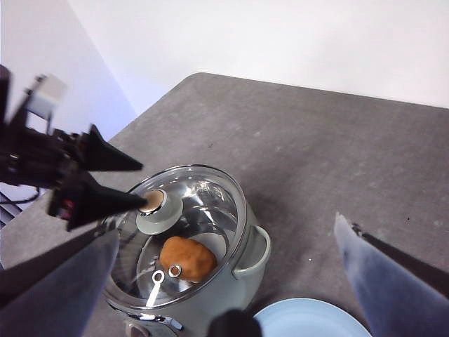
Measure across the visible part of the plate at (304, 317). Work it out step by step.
Actual size ~ 13.0 cm
Opposite edges: (255, 317), (353, 317)
Size in pixels = 353 - 255 = 98 px
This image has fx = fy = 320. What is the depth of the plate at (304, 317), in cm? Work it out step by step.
Distance = focal length * actual size / size in pixels = 320 * 13.0 / 98 = 42.4 cm
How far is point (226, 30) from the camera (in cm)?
87.7
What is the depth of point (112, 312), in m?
0.544
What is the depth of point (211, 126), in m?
0.833
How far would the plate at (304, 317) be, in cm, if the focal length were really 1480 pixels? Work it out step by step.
Distance = focal length * actual size / size in pixels = 1480 * 13.0 / 98 = 196.3 cm
